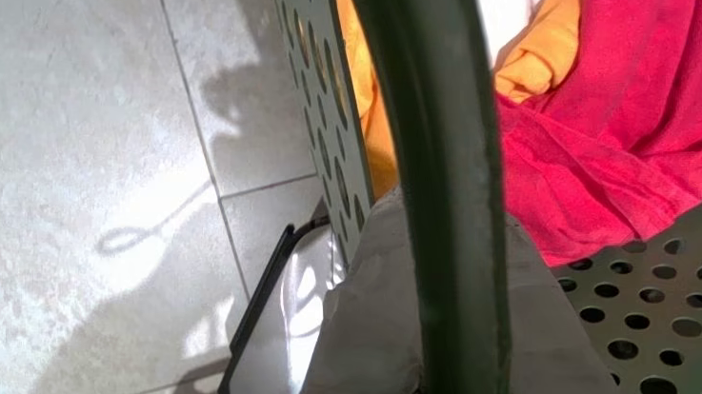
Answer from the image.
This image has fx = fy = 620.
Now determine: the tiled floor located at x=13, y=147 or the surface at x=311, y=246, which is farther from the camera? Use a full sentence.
Between the tiled floor located at x=13, y=147 and the surface at x=311, y=246, the greater distance from the camera belongs to the tiled floor located at x=13, y=147.
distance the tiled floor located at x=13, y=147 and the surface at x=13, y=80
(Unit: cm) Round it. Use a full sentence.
The surface at x=13, y=80 lies at a distance from the tiled floor located at x=13, y=147 of about 8 centimetres.
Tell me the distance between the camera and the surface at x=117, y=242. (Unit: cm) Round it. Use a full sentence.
The image puts the surface at x=117, y=242 at a depth of 77 centimetres.
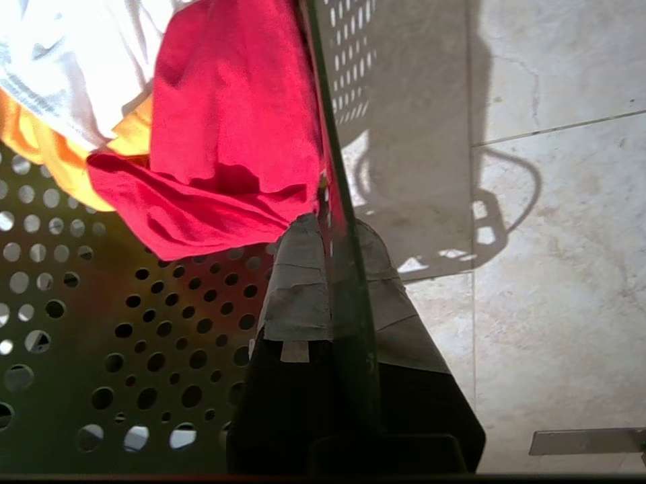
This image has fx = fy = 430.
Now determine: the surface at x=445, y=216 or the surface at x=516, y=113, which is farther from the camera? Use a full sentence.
Between the surface at x=445, y=216 and the surface at x=516, y=113, the greater distance from the camera belongs to the surface at x=445, y=216.
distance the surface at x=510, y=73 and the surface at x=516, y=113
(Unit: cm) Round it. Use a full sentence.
The surface at x=516, y=113 lies at a distance from the surface at x=510, y=73 of about 4 centimetres.
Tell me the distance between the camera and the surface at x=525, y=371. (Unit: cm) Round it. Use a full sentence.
The image puts the surface at x=525, y=371 at a depth of 73 centimetres.
